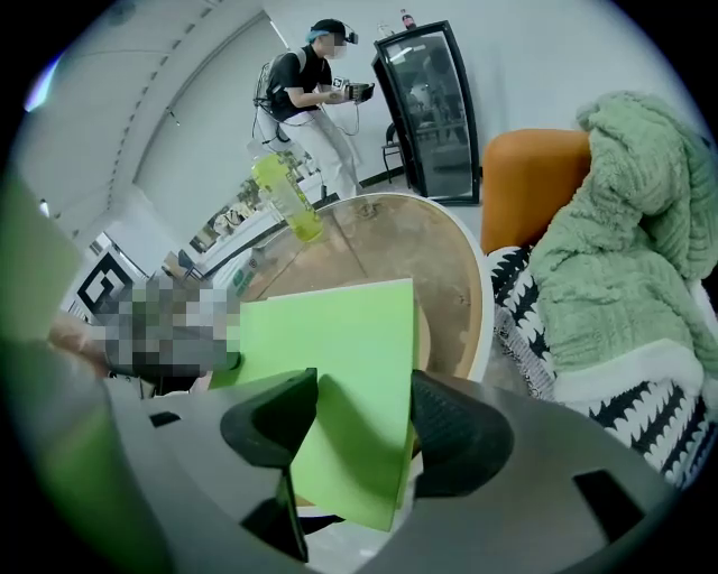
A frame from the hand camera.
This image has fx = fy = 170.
the point at [404, 370] z-depth: 0.09 m
the point at [468, 192] depth: 0.89 m
depth to the point at [388, 175]: 1.69 m
more remote of the point at [246, 280] and the point at [252, 219]: The point at [252, 219]
depth to the point at [251, 194]: 2.03 m
distance camera to the point at [237, 250]: 2.46 m
the point at [468, 192] to the point at [388, 175] straight line: 1.10 m
